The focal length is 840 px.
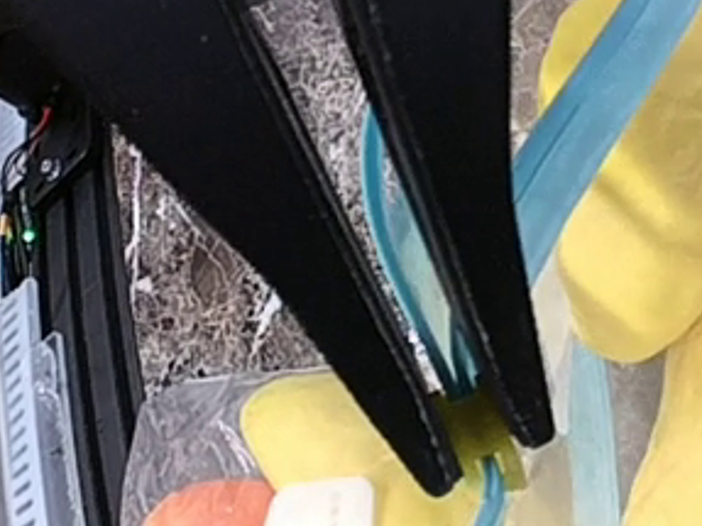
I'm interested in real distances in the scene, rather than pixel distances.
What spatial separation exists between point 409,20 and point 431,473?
5.3cm

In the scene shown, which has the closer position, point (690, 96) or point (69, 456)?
point (690, 96)

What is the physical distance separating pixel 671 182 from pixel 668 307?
0.026 meters

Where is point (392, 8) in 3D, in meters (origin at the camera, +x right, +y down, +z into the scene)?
(0.004, -0.024, 0.076)

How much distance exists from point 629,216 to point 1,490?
40.1cm

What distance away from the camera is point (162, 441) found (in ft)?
0.916

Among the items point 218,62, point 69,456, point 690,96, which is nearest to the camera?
point 218,62

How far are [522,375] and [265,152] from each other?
1.56 inches

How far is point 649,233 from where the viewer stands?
0.525ft

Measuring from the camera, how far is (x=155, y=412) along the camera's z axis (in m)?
0.291

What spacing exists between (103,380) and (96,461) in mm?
41

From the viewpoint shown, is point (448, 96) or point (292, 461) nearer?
point (448, 96)

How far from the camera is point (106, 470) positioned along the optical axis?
1.262ft

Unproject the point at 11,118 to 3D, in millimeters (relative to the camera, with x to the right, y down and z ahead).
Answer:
(-256, -101, 587)

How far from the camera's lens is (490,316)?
0.091 m

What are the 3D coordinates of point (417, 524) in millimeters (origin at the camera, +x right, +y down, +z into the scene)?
(16, 67, 209)

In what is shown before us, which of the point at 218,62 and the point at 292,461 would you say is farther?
the point at 292,461

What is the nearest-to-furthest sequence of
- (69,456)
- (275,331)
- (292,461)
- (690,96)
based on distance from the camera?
(690,96), (292,461), (275,331), (69,456)

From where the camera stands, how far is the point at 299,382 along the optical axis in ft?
0.858

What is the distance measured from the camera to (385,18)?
0.077 meters

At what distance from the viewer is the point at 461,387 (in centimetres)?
10.4

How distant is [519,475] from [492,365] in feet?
0.065

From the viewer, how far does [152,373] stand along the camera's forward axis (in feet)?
1.271
